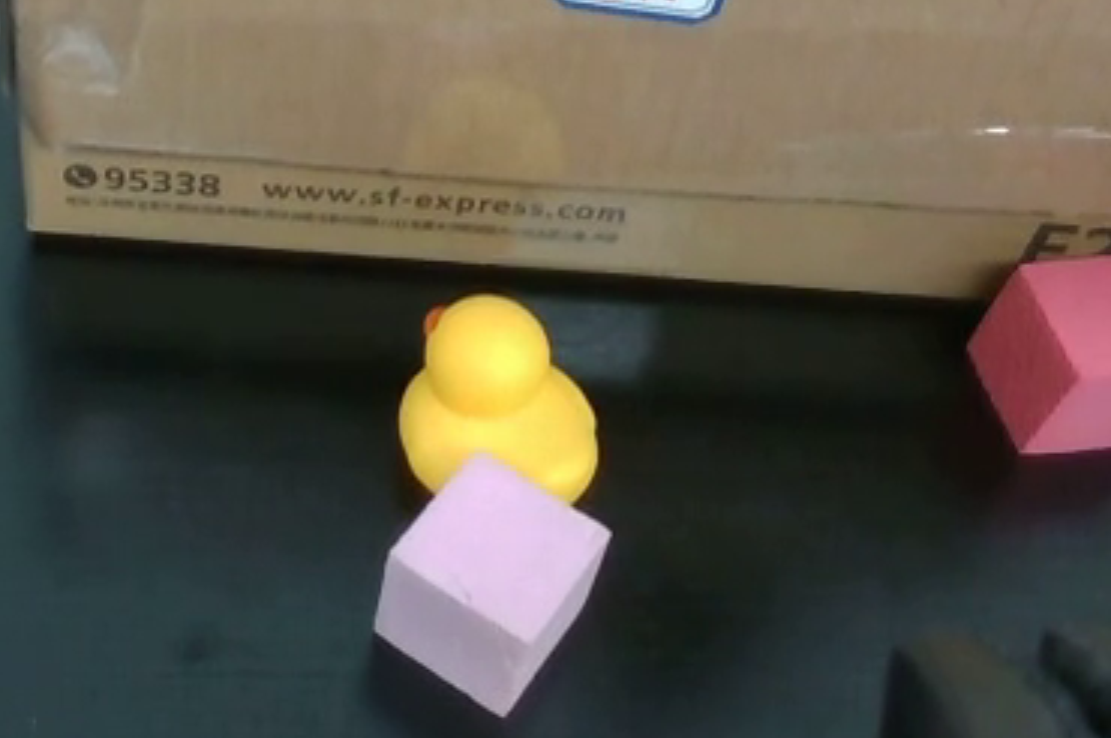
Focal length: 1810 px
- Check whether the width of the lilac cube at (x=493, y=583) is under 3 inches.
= Yes.
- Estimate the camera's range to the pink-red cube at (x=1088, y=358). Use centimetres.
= 45.2
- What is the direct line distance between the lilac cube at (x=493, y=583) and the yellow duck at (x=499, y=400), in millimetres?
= 55
